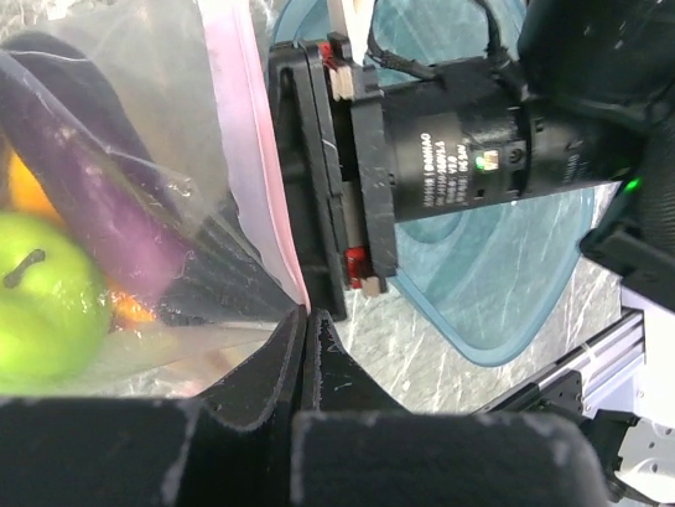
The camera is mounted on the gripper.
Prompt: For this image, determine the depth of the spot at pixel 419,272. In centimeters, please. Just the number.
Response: 47.6

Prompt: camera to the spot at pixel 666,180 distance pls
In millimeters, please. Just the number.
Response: 168

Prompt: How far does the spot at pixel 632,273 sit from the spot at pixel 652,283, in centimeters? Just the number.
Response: 0.7

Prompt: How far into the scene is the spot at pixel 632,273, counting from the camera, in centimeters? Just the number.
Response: 18.5

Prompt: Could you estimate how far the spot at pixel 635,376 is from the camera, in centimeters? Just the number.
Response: 76.5

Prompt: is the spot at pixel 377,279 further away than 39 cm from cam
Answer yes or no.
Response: no

